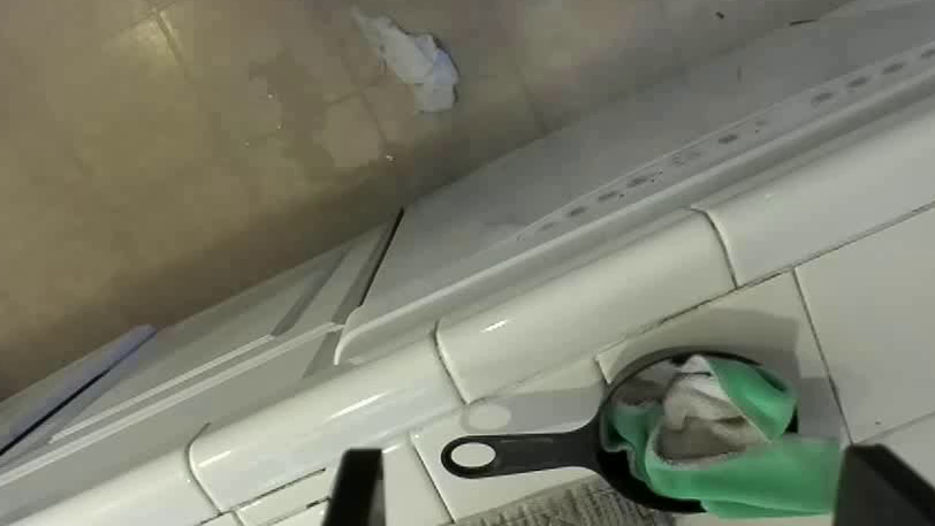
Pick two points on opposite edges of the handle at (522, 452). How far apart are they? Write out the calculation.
Real size ≈ 8.6 cm
Endpoints: (441, 457), (595, 448)
Apparent size = √((595 - 441)² + (457 - 448)²) = 154 px
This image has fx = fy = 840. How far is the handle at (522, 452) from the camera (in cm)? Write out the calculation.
Depth = focal length · real size / apparent size = 840 · 8.6 / 154 = 46.9 cm
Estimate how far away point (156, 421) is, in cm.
59.6
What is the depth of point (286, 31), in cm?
128.3
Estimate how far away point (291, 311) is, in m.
0.814
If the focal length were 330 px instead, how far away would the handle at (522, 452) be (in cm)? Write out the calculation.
Depth = focal length · real size / apparent size = 330 · 8.6 / 154 = 18.4 cm
